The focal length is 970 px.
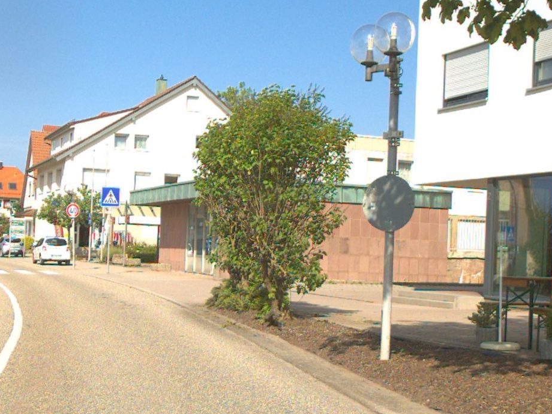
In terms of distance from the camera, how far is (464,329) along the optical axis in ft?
45.6

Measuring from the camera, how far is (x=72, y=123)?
224ft

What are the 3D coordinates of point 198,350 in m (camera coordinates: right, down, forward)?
(-1.02, 1.80, 12.65)

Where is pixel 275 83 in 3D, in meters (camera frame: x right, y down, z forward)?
(-0.01, -1.90, 15.79)

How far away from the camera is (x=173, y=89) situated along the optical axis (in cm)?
6937

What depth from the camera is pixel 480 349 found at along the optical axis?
444 inches

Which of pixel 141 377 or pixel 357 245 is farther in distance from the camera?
pixel 357 245

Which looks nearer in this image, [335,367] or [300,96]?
[335,367]

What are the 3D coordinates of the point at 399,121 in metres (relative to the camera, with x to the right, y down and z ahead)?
(1.36, -0.90, 11.02)

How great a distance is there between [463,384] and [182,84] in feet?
204

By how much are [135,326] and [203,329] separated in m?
1.14

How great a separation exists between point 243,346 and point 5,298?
10042 mm

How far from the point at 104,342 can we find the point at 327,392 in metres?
4.53

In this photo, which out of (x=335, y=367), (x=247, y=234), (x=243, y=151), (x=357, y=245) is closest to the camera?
(x=335, y=367)

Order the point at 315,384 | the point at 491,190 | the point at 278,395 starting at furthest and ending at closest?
the point at 491,190 > the point at 315,384 > the point at 278,395

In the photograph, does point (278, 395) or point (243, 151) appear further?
point (243, 151)

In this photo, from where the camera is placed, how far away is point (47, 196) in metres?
73.0

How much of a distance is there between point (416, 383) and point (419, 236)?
89.9 ft

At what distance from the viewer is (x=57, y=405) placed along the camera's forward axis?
8.29 meters

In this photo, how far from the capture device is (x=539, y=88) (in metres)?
20.1

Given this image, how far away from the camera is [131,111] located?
2752 inches

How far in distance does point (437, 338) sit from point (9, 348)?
5442 millimetres

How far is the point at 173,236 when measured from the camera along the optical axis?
43.4m
